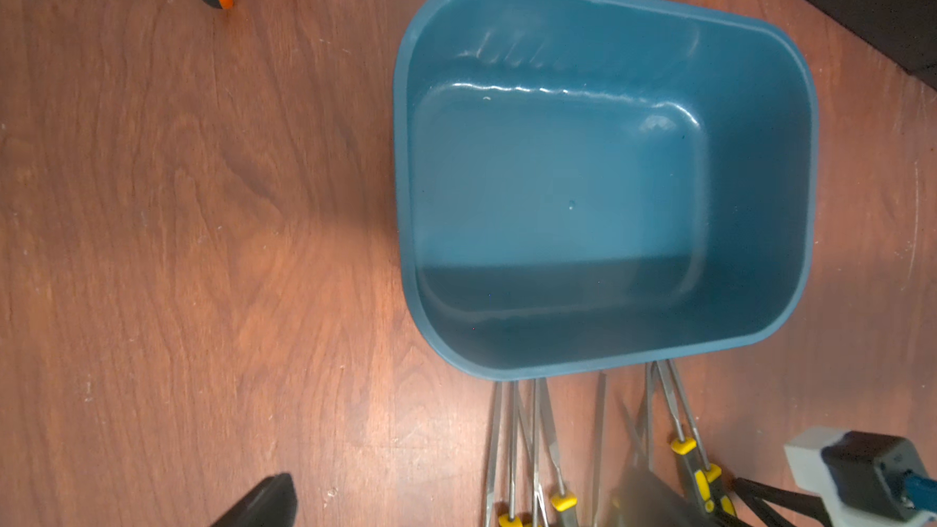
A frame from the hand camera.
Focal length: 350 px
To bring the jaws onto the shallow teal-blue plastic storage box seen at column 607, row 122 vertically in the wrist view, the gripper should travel 6.9 cm up.
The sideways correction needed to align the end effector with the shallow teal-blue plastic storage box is 9.9 cm right.
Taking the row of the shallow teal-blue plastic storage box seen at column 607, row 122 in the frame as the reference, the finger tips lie below it.
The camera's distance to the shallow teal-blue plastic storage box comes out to 24.1 cm.
